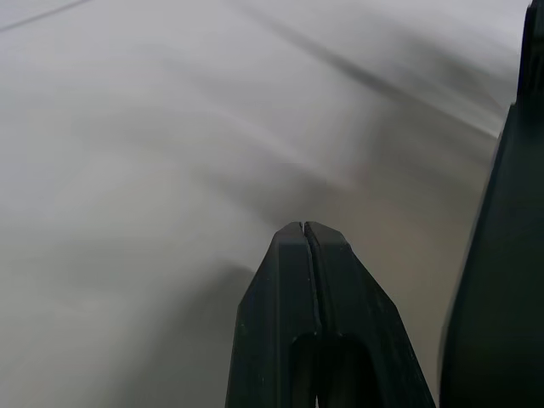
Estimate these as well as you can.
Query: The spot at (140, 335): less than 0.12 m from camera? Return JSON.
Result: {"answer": true}
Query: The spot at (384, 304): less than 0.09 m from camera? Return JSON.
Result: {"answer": true}
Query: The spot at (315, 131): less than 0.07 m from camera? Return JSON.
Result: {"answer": false}
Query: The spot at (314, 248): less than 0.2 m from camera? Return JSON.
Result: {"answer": true}
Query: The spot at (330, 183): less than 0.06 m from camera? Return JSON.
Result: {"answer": false}
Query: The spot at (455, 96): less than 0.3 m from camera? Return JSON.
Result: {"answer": true}
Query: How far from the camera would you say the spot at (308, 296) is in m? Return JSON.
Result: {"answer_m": 0.062}
